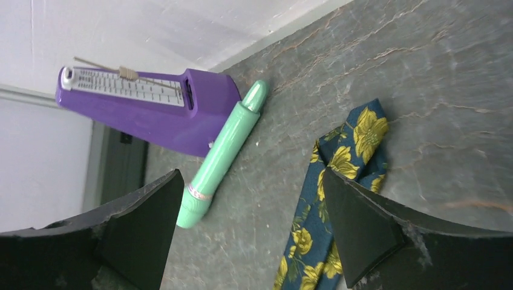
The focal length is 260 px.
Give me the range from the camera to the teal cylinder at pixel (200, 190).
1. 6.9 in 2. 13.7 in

2

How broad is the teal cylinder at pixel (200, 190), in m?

0.032 m

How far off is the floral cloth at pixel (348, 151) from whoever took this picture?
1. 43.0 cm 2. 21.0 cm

2

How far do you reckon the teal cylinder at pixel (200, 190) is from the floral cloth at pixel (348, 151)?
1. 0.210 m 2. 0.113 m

1

